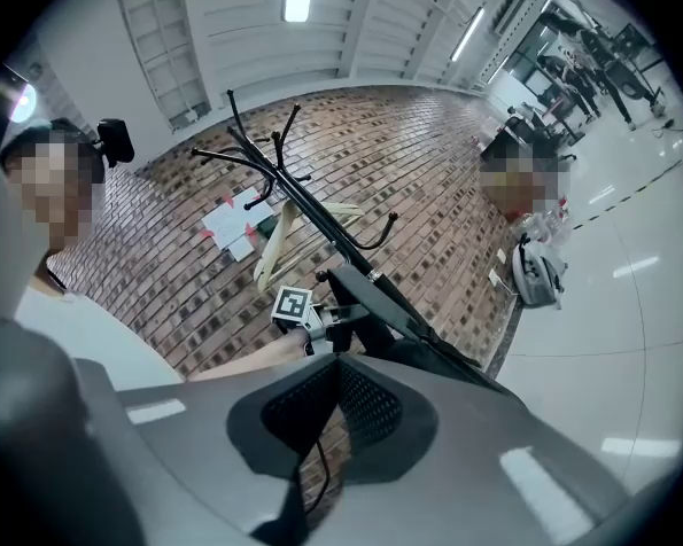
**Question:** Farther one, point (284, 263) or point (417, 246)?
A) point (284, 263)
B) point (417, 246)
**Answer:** B

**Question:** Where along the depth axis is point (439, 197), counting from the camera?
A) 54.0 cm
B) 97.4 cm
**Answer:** B

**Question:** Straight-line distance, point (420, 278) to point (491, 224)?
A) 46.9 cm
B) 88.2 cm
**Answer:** B

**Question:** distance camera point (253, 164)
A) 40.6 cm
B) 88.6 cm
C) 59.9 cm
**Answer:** A

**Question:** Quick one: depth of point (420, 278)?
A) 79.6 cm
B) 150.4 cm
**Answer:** A

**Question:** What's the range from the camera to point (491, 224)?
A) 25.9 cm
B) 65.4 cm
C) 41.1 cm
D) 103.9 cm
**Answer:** D

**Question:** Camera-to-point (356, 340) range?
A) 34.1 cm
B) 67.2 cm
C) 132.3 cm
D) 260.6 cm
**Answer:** B

